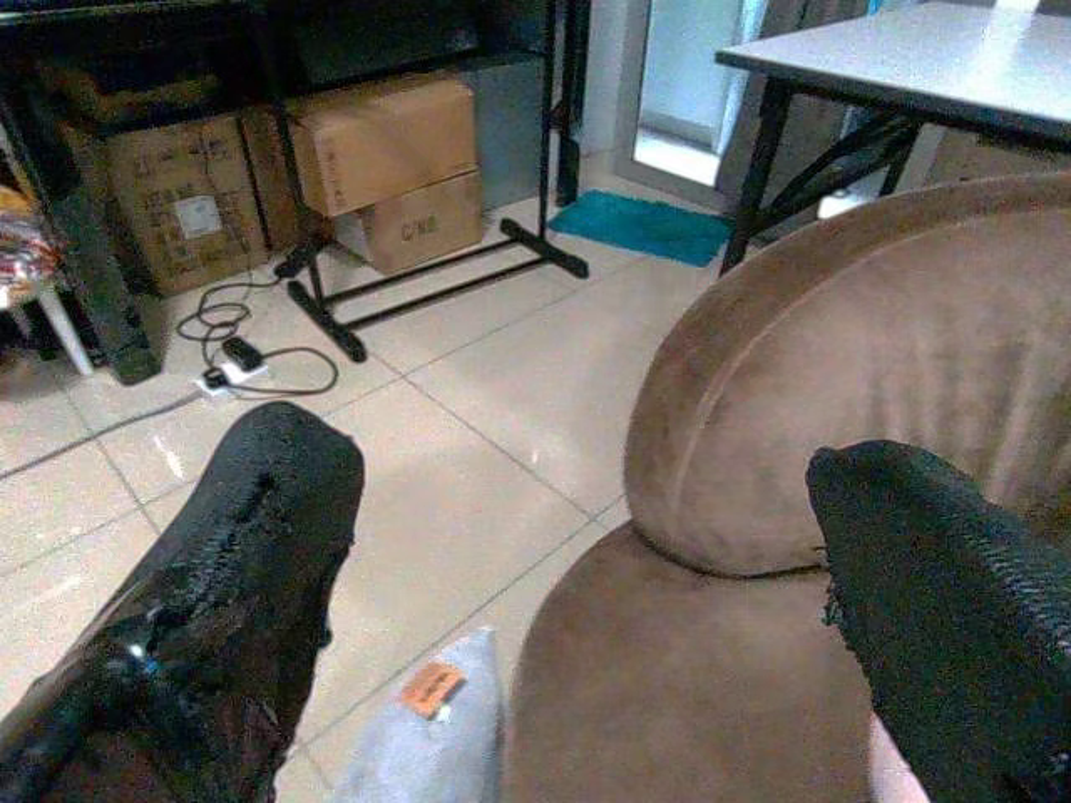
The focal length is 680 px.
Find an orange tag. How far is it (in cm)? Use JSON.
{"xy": [437, 681], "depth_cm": 53.8}
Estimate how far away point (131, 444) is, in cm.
125.1
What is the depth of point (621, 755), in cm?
48.0
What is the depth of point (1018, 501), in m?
0.52
